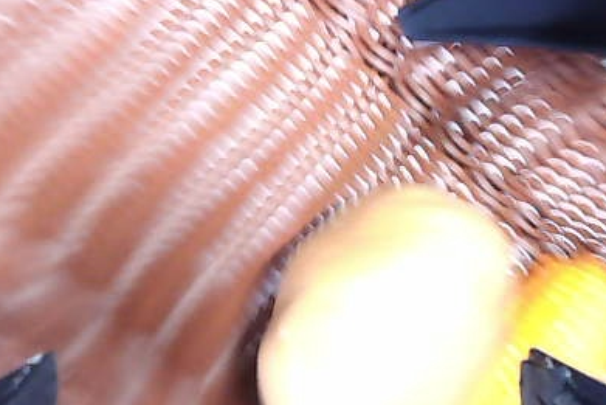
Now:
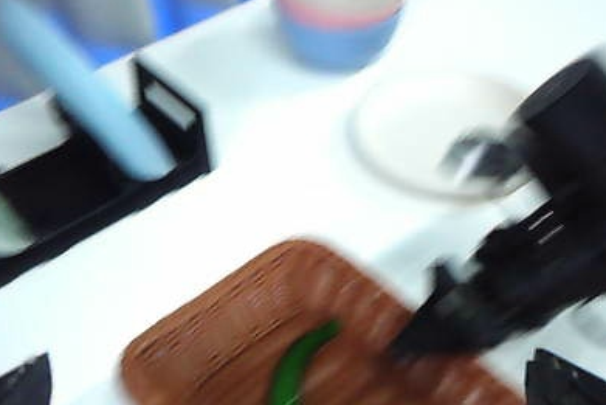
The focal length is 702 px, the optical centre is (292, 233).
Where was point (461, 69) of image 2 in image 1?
out of view
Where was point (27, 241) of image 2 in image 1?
out of view
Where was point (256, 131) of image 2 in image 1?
out of view
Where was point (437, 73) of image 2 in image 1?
out of view
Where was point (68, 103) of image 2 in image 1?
out of view
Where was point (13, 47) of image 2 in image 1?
out of view
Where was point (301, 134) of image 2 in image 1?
out of view
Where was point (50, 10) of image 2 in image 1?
out of view
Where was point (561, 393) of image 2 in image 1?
on the gripper
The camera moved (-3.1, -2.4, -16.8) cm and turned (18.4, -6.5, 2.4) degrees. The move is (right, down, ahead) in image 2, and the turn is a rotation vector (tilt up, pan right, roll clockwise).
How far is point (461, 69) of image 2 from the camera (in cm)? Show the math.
Same point in image 1: out of view, so can't triangulate
Depth ~ 83.0 cm
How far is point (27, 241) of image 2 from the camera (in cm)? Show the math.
Same point in image 1: out of view, so can't triangulate
Depth ~ 60.7 cm
